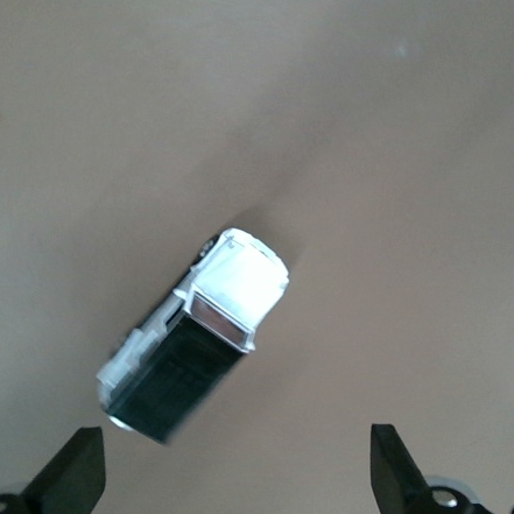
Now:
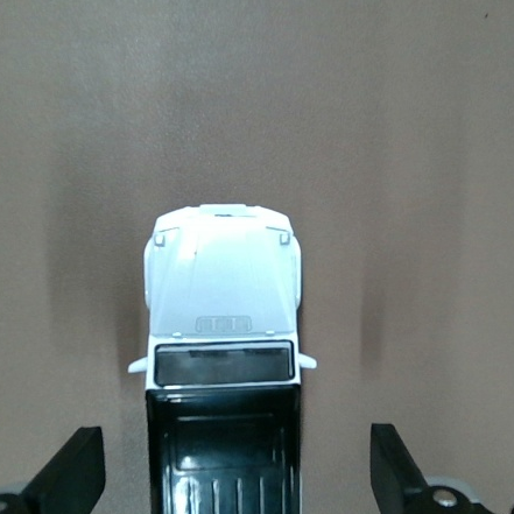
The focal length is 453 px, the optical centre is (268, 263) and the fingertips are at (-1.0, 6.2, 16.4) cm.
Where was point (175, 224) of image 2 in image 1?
[242, 243]
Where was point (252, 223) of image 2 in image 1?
[273, 267]
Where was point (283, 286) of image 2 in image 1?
[266, 305]
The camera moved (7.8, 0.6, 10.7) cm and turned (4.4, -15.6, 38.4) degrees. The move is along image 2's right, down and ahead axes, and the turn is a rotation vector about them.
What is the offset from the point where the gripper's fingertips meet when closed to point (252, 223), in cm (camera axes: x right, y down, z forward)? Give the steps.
Match in image 1: (273, 267)
Lens distortion: small
Corrected for the turn = (273, 267) rotated by (-4.4, 15.6, -38.4) degrees = (404, 255)
Disparity in x = 404 - 252 = 152 px
Pixels from centre = 404 - 268 = 136 px
Depth = (focal length * move right - pixels from centre * move ahead) / disparity = (453 * 7.8 - 136 * 10.7) / 152 = (3533.4 - 1455.2) / 152 = 2078.2 / 152 = 13.7 cm
Right of the camera = (x - centre x) * depth / focal length = (252 - 268) * 13.7 / 453 = -0.5 cm
Down from the camera = (y - centre y) * depth / focal length = (223 - 263) * 13.7 / 453 = -1.2 cm
Offset = (right, down, depth) - fingertips = (-0.5, -1.2, 13.7) - (-1.0, 6.2, 16.4) = (0.5, -7.4, -2.7) cm
Between the fingers? no
